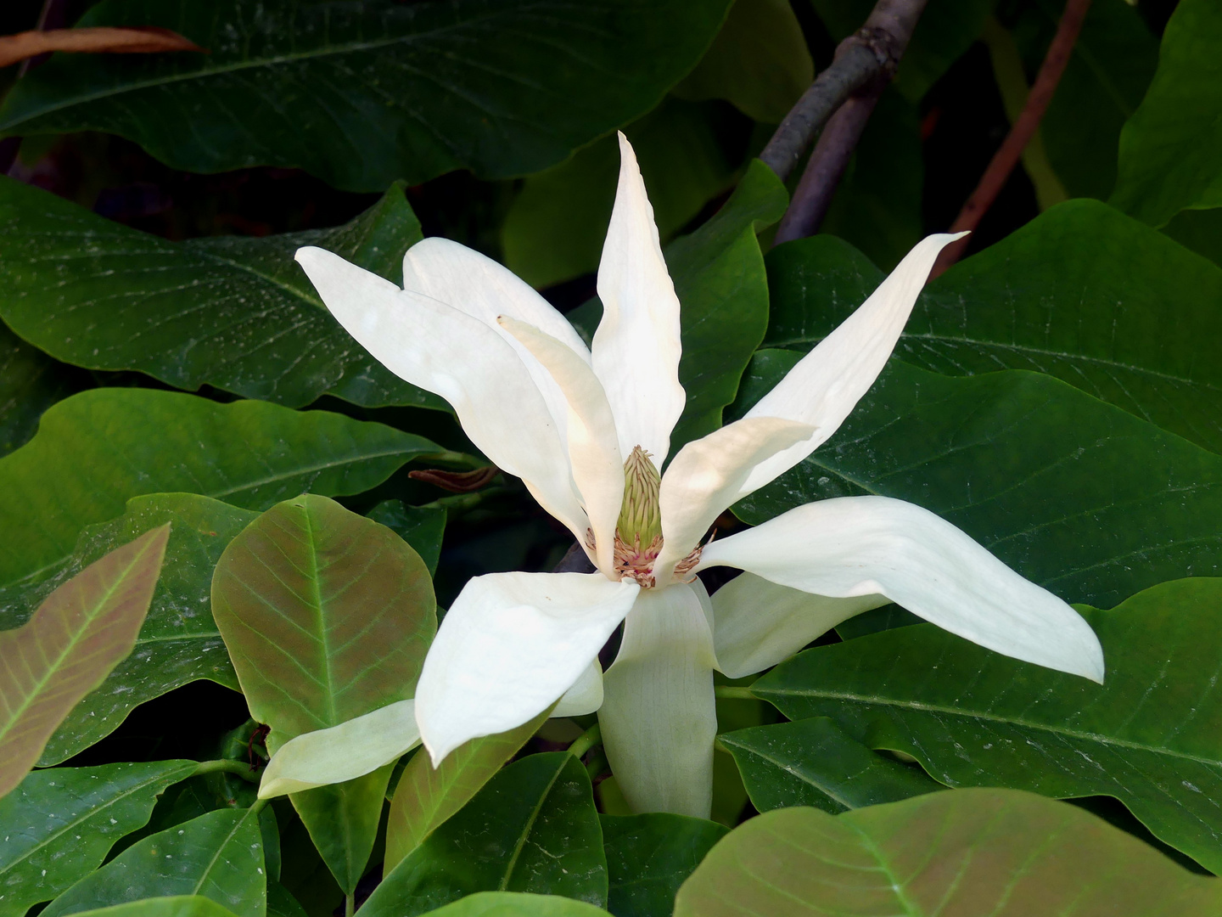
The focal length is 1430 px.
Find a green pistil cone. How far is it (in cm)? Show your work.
Pixel: (639, 500)
Edges: (639, 543), (641, 447)
Size in pixels = sqrt((641 - 639)^2 + (543 - 447)^2) = 96 px
Real size: about 2.5 cm
Distance from the camera = focal length * real size / size in pixels = 1430 * 2.5 / 96 = 37.2 cm
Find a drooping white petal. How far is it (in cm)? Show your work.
Pixel: (913, 577)
Edges: (719, 541), (1100, 647)
Size in pixels = sqrt((1100 - 719)^2 + (647 - 541)^2) = 395 px
Real size: about 8.8 cm
Distance from the camera = focal length * real size / size in pixels = 1430 * 8.8 / 395 = 31.9 cm
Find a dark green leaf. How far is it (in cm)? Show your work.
Pixel: (327, 646)
Edges: (308, 495), (352, 888)
Size in pixels = sqrt((352 - 308)^2 + (888 - 495)^2) = 395 px
Real size: about 9.9 cm
Distance from the camera = focal length * real size / size in pixels = 1430 * 9.9 / 395 = 35.8 cm
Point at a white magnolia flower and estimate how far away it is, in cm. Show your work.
Pixel: (669, 514)
Edges: (297, 257), (1097, 678)
Size in pixels = sqrt((1097 - 297)^2 + (678 - 257)^2) = 904 px
Real size: about 22.1 cm
Distance from the camera = focal length * real size / size in pixels = 1430 * 22.1 / 904 = 35.0 cm
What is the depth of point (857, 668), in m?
0.38
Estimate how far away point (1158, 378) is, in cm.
50.3
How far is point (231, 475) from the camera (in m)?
0.47
